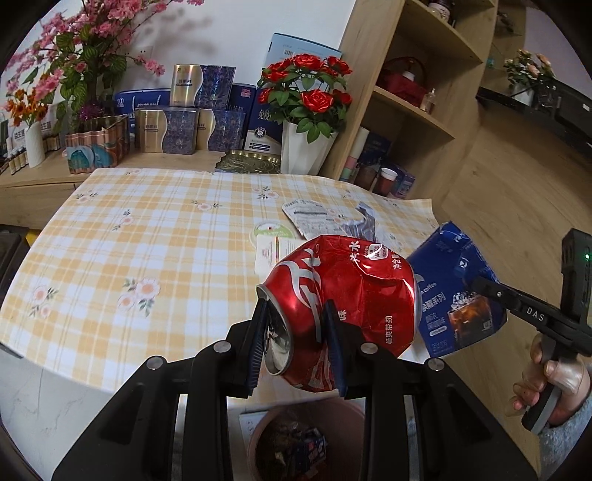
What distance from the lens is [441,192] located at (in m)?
0.796

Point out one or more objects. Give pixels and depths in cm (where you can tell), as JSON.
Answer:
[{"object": "flat printed packet", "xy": [307, 215], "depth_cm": 48.1}, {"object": "crushed red can", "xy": [344, 292], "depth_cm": 12.0}, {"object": "white card", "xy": [268, 254], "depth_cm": 36.1}, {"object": "pink bin", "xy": [296, 440]}, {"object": "pouch", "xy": [455, 292], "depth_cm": 22.0}]

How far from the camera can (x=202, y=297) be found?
0.967 feet

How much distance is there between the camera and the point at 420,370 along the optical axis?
0.210 feet

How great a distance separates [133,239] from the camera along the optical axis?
327mm

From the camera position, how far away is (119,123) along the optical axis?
488 millimetres

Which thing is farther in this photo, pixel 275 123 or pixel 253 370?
pixel 275 123

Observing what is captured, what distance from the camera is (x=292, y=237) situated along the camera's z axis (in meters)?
0.422

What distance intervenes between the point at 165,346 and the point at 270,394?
0.137 metres

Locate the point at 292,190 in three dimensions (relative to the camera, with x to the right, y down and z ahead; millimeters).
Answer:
(-4, -152, 609)

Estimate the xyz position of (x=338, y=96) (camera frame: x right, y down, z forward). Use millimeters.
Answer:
(133, -448, 569)

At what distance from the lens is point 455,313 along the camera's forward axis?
0.219 metres

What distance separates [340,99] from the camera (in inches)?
22.48

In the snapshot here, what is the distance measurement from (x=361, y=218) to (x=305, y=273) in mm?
521

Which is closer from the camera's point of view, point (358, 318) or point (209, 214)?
point (358, 318)

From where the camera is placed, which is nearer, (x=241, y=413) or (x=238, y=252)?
(x=241, y=413)

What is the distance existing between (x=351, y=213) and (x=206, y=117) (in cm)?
59.4

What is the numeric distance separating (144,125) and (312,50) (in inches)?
26.29
